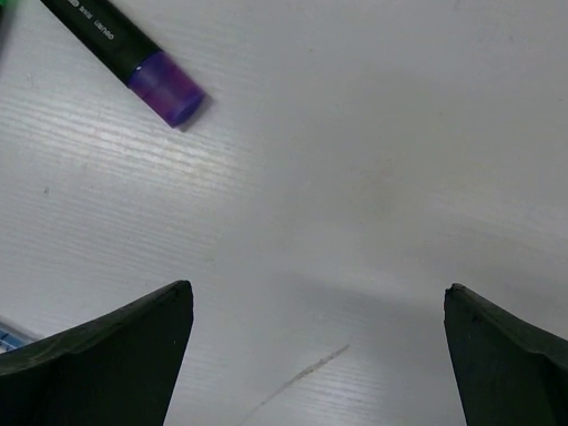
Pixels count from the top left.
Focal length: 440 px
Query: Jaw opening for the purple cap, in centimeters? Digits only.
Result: 2.5
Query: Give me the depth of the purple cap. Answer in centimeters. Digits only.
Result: 22.8
